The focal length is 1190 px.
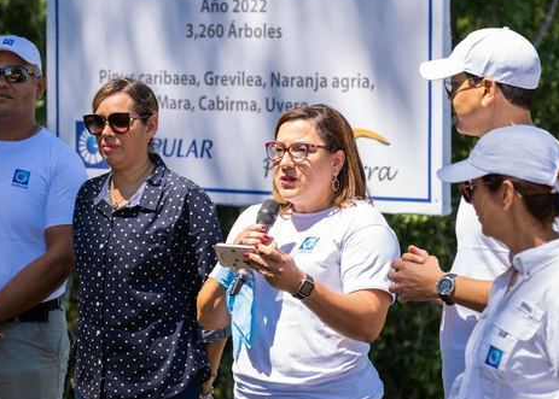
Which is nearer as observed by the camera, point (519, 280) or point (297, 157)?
point (519, 280)

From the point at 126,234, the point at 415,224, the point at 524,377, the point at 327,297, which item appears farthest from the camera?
the point at 415,224

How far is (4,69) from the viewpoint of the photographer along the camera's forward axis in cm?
461

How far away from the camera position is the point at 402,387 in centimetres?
813

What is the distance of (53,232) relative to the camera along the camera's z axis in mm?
4435

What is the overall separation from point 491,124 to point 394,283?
0.58 metres

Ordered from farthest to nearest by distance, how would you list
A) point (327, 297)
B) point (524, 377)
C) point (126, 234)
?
point (126, 234)
point (327, 297)
point (524, 377)

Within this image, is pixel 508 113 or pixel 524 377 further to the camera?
pixel 508 113

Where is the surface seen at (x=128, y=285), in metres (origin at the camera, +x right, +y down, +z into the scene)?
(-0.50, 0.28, 3.93)

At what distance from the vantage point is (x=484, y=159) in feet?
9.33

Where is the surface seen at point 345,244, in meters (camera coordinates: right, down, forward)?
(0.20, 0.13, 3.54)

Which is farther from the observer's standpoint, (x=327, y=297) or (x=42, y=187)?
(x=42, y=187)

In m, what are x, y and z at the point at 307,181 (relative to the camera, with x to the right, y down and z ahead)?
(0.08, -0.05, 3.60)

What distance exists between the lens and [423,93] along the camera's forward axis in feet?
15.9

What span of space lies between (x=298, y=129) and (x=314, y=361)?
703 millimetres

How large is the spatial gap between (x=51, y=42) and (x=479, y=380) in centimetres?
348

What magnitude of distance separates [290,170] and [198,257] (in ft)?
1.72

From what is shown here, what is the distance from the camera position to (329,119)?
3662 millimetres

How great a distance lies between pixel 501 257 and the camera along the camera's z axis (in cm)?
351

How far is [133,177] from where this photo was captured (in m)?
4.09

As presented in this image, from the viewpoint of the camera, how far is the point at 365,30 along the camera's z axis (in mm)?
4980

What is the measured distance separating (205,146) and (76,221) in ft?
4.31

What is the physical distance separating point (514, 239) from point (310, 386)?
945 millimetres
